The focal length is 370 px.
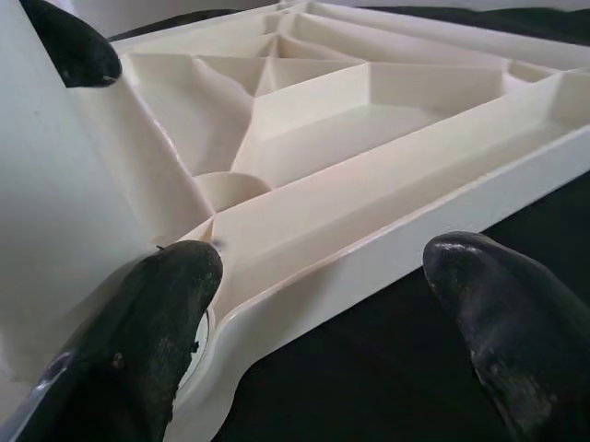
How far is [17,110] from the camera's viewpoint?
6.4cm

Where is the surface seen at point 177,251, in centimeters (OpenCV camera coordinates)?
(-2.6, 0.7, 8.1)

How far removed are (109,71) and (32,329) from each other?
0.078 meters

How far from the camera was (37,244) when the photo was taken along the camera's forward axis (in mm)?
70

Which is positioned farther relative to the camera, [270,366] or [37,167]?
[270,366]

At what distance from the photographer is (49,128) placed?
0.069m

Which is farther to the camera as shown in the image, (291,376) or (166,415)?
(291,376)

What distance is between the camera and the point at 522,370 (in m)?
0.065

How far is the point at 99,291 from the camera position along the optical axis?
0.261 ft

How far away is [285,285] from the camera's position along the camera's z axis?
112 mm

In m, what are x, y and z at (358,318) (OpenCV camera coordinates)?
(0.024, 0.038, 0.142)

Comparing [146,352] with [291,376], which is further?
[291,376]

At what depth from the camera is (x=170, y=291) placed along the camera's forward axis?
7.2cm

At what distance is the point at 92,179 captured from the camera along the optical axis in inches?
3.02

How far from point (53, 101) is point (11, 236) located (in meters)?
0.026

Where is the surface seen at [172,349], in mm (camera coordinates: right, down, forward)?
(-23, 25, 69)

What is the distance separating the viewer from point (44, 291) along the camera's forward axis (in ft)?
0.241

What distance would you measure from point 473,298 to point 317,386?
0.223ft

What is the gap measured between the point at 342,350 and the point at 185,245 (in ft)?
0.249

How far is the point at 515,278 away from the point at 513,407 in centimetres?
2.3
